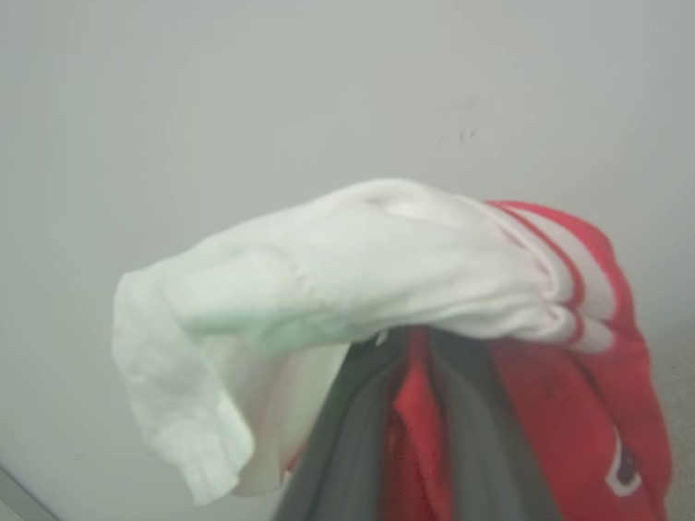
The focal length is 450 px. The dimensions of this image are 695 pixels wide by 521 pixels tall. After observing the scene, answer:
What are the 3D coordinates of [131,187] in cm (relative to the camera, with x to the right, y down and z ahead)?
(-22.5, -7.7, 51.9)

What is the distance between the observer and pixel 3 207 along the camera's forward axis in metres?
0.531

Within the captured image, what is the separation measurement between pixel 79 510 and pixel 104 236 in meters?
0.426

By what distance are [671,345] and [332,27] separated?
0.545m

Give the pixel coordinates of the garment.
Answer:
(361,268)

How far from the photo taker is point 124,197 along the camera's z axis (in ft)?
1.720

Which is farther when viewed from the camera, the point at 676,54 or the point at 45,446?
the point at 45,446

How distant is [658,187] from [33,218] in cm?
68.8

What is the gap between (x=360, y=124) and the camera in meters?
0.466

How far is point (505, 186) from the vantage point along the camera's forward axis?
1.537 ft

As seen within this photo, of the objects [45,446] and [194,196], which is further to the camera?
[45,446]

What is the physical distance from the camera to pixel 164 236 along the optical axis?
53.3 centimetres

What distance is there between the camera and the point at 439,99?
1.464 ft

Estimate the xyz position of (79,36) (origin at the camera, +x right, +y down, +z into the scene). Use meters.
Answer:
(-0.243, -0.205, 0.447)

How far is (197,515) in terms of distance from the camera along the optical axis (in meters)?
0.678

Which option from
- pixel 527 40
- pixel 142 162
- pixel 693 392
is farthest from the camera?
pixel 142 162

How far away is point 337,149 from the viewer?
47.8cm

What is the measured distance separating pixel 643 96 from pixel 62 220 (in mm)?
637
